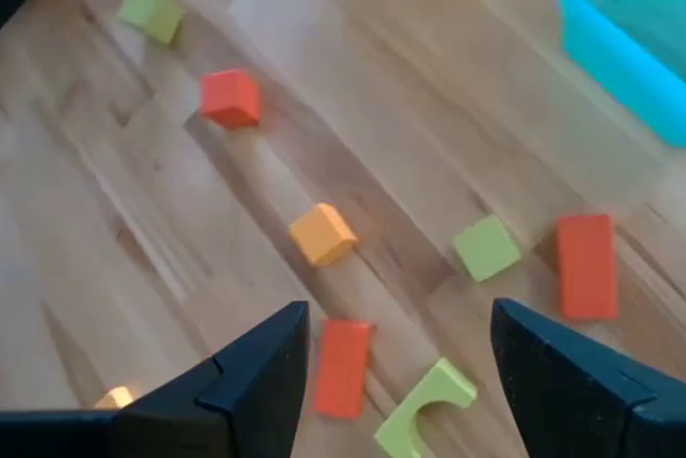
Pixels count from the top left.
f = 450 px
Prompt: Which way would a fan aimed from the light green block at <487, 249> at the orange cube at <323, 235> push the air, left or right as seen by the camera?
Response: left

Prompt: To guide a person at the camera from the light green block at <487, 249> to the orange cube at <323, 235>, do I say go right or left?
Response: left

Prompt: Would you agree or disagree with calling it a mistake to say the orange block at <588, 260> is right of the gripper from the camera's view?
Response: disagree

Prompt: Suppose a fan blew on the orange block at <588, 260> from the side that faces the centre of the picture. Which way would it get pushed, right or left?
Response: right

